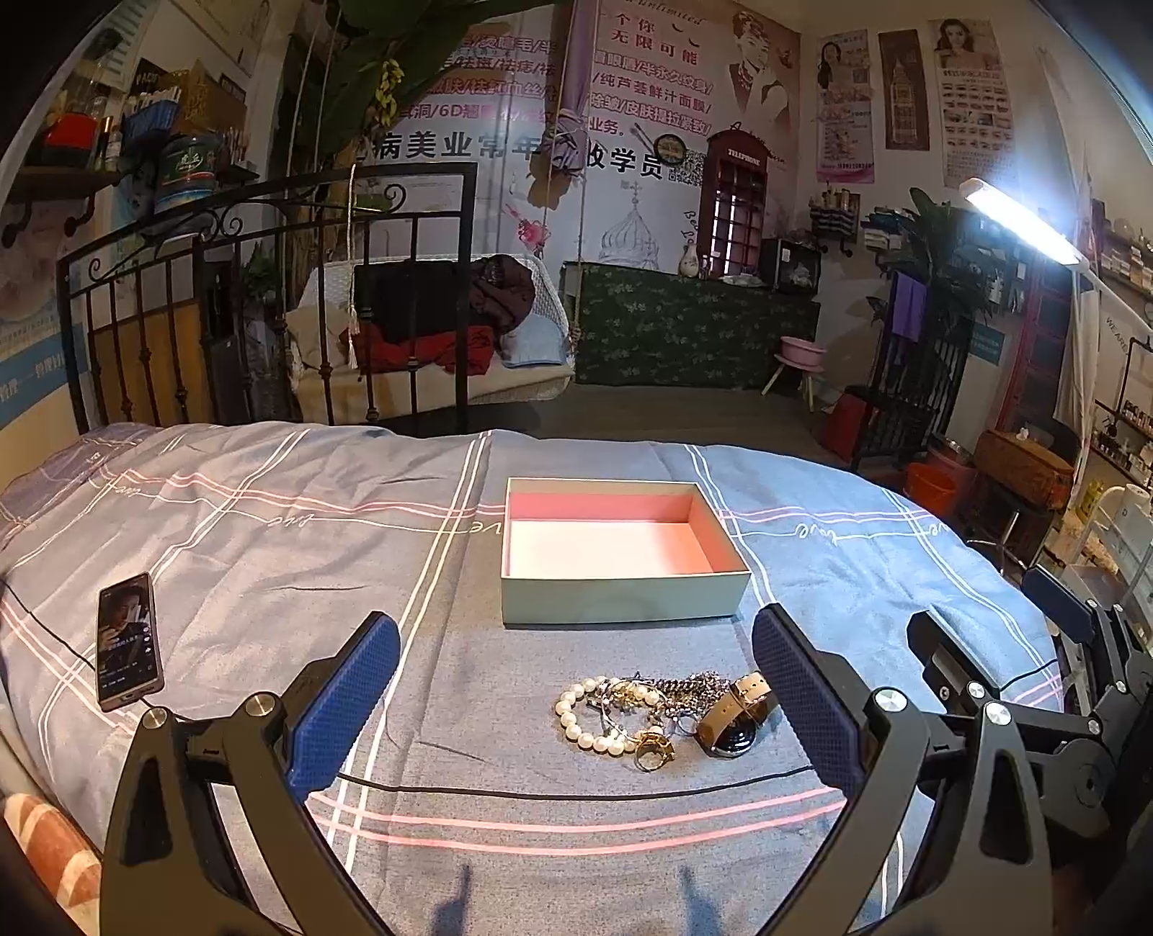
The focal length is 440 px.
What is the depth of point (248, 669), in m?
0.240
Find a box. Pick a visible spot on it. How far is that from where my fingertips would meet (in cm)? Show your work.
Where the fingertips would meet: pixel (575, 600), depth ≈ 13.1 cm
Box: pixel (586, 551), depth ≈ 42.0 cm
Forward = object depth - fingertip depth = 42.0 - 13.1 = 28.9 cm
Right of the fingertips ≈ 1.0 cm
Down from the fingertips ≈ 2.8 cm
Total distance = √(forward² + right² + down²) = √(28.9² + 1.0² + 2.8²) = 29.1 cm
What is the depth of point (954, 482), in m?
1.611
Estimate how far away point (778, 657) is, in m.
0.093
